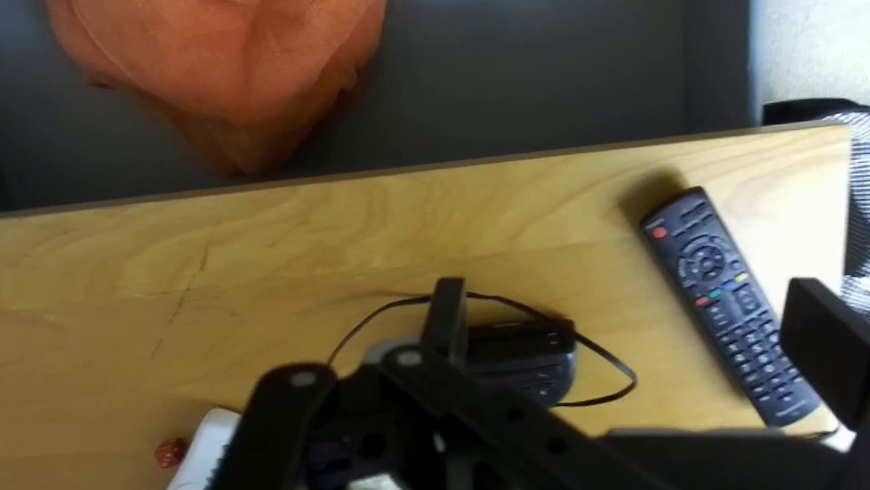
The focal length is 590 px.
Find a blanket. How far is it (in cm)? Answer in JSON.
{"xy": [232, 42], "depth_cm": 46.9}
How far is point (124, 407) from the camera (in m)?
0.456
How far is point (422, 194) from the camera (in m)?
0.416
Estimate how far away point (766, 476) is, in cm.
8.8
